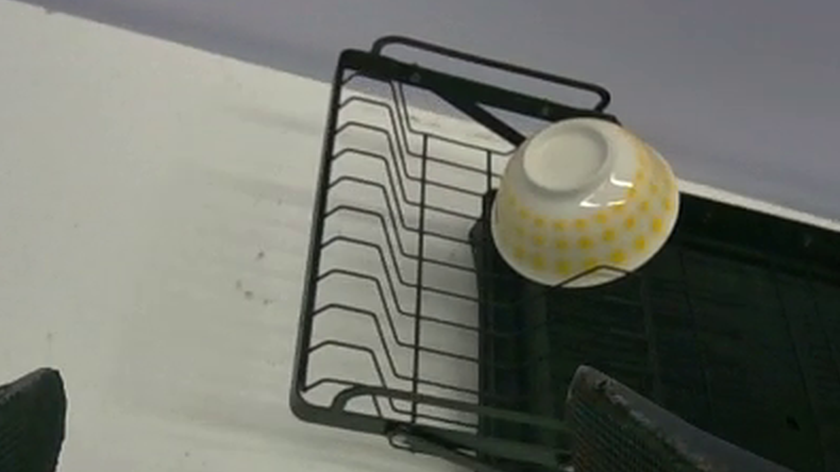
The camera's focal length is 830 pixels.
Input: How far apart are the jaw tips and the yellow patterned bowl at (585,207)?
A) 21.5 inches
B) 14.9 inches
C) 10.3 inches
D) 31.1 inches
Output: B
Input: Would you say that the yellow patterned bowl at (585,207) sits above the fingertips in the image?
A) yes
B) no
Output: A
